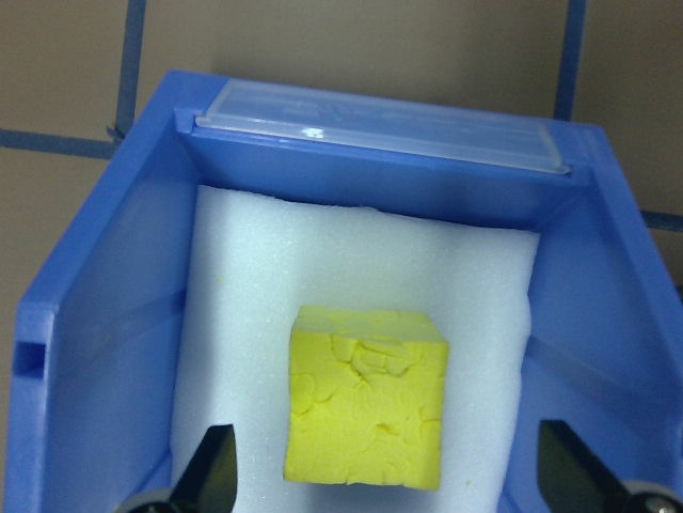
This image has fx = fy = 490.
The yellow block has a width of 58 mm.
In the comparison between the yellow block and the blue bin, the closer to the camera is the blue bin.
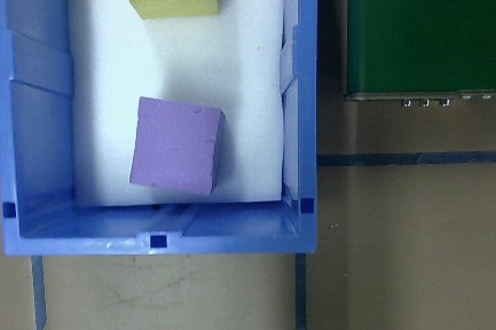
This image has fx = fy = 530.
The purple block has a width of 60 mm.
